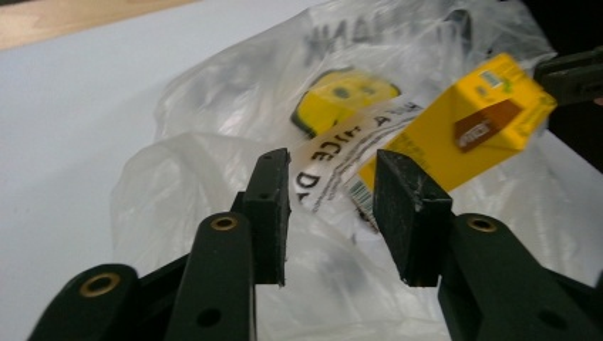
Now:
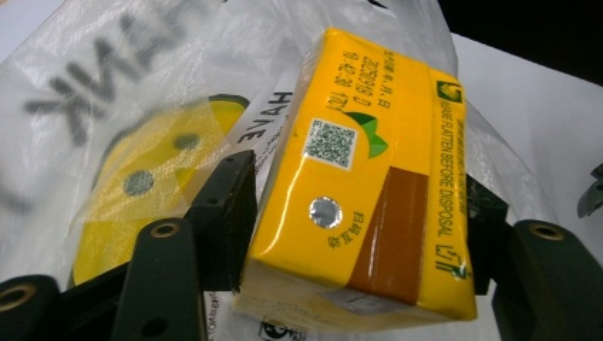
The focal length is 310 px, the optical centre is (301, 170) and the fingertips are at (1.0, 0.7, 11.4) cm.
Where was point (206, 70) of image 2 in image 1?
[386, 65]
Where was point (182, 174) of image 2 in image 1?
[365, 100]
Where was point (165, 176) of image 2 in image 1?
[356, 97]
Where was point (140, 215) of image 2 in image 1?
[342, 105]
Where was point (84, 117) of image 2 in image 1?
[316, 53]
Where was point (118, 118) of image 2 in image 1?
[331, 62]
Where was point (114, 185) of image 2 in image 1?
[328, 88]
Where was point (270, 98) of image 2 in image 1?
[407, 104]
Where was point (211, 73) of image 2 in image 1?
[387, 68]
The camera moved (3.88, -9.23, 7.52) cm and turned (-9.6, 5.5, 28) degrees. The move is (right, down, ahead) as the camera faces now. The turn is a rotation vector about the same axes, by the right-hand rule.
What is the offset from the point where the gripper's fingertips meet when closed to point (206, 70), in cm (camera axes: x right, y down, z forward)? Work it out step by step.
Match in image 1: (386, 65)
Lens distortion: small
Without the rotation = (386, 65) rotated by (9.6, -5.5, -28) degrees = (286, -16)
Shift in y = -16 - 70 = -86 px
Pixels from centre = -16 - 170 = -186 px
Depth = (focal length * move down - pixels from centre * move ahead) / shift = (310 * (-9.23) - (-186) * 7.52) / (-86) = (-2861.3 - (-1398.72)) / (-86) = -1462.58 / (-86) = 17.0 cm
Right of the camera = (x - centre x) * depth / focal length = (206 - 301) * 17.0 / 310 = -5.2 cm
Down from the camera = (y - centre y) * depth / focal length = (70 - 170) * 17.0 / 310 = -5.5 cm
Offset = (right, down, depth) - fingertips = (-5.2, -5.5, 17.0) - (1.0, 0.7, 11.4) = (-6.2, -6.2, 5.6) cm
Between the fingers? no
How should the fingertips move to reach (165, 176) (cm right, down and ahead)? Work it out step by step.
Match in image 1: (356, 97)
Lens distortion: small
Without the rotation = (356, 97) rotated by (9.6, -5.5, -28) degrees = (274, 31)
Shift in y = 31 - 176 = -145 px
Pixels from centre = 31 - 170 = -139 px
Depth = (focal length * move down - pixels from centre * move ahead) / shift = (310 * (-9.23) - (-139) * 7.52) / (-145) = (-2861.3 - (-1045.28)) / (-145) = -1816.02 / (-145) = 12.5 cm
Right of the camera = (x - centre x) * depth / focal length = (165 - 301) * 12.5 / 310 = -5.5 cm
Down from the camera = (y - centre y) * depth / focal length = (176 - 170) * 12.5 / 310 = 0.2 cm
Offset = (right, down, depth) - fingertips = (-5.5, 0.2, 12.5) - (1.0, 0.7, 11.4) = (-6.5, -0.5, 1.1) cm
Between the fingers? no
